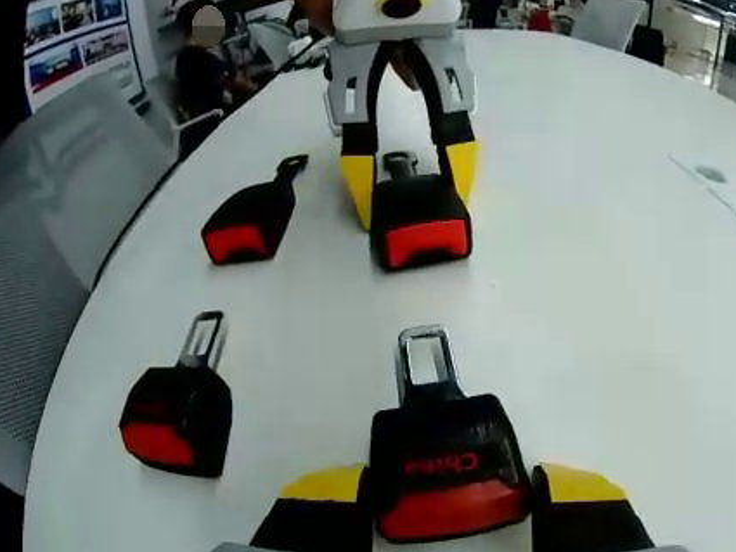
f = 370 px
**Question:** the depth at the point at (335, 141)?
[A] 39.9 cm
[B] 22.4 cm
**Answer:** [A]

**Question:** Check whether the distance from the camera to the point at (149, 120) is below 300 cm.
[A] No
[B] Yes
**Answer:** [B]

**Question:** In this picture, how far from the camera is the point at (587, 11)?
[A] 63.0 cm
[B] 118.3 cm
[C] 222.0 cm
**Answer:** [B]

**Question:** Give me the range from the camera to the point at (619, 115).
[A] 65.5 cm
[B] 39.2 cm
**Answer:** [B]

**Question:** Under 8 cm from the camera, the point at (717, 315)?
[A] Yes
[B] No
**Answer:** [B]

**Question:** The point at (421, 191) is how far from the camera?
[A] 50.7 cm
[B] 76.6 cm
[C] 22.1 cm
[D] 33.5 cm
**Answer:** [C]

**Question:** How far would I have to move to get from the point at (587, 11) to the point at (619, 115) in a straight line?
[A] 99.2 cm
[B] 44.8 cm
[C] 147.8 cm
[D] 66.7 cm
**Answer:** [C]

